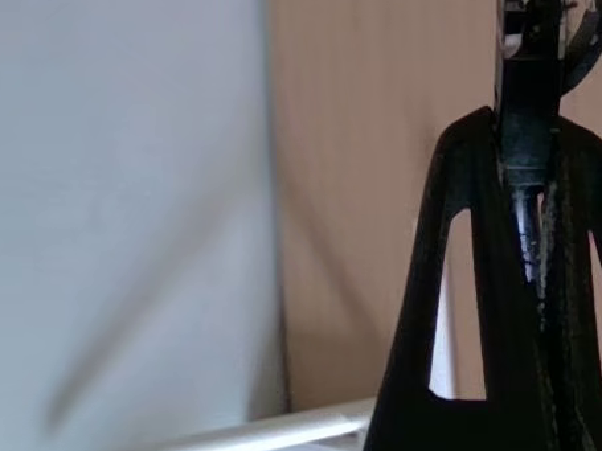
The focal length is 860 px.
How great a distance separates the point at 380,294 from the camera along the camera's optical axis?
1.561ft

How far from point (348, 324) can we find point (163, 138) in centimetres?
14.4

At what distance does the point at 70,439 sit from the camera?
450mm

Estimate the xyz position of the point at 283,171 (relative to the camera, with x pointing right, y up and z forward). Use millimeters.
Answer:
(-8, 32, 517)

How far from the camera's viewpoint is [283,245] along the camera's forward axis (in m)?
0.525

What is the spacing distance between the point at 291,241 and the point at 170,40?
13.4 cm

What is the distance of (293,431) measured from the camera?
46.7 cm

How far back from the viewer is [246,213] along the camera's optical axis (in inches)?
20.39

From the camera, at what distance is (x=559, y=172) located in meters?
0.110

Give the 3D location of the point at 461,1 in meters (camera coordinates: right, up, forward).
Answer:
(0.079, 0.110, 0.416)

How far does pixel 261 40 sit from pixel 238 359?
0.187 m

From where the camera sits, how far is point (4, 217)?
421 mm

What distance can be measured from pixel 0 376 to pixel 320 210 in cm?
18.1

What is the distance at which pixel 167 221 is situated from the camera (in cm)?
48.1

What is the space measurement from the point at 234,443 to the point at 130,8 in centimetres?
23.0

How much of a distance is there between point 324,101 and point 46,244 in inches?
6.37

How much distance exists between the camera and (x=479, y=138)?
0.384 ft

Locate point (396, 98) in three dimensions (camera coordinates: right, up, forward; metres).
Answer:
(0.051, 0.067, 0.452)
